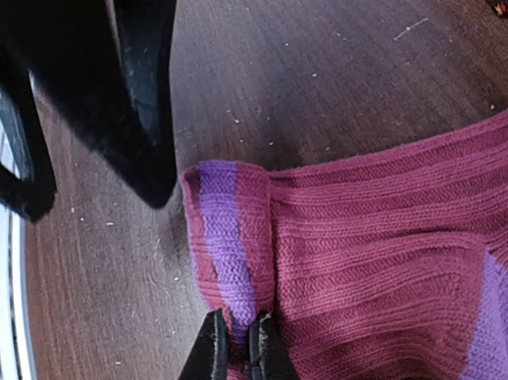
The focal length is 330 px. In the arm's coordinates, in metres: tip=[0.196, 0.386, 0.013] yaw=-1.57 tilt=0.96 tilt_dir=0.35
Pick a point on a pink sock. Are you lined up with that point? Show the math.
Pink sock: pixel (377, 248)
Spot straight below the gripper: (239, 325)
Offset right in the picture ≈ 0.043 m
Offset up in the picture ≈ 0.020 m
Picture right, in the arm's axes = (cos(yaw), sin(yaw)) = (cos(-1.57), sin(-1.57)) = (0.001, -1.000)
Picture up, in the arm's axes = (-sin(yaw), cos(yaw)) = (1.000, 0.001)
Move = offset right × picture right + offset up × picture up = 0.043 × (0.001, -1.000) + 0.020 × (1.000, 0.001) = (0.020, -0.043) m
Target = tip + move = (0.196, 0.386) + (0.020, -0.043) = (0.216, 0.343) m
Distance to move = √(0.020² + (-0.043)²) = 0.047 m
Lined up (within 0.02 m)? 0.047 ≥ 0.02, so no
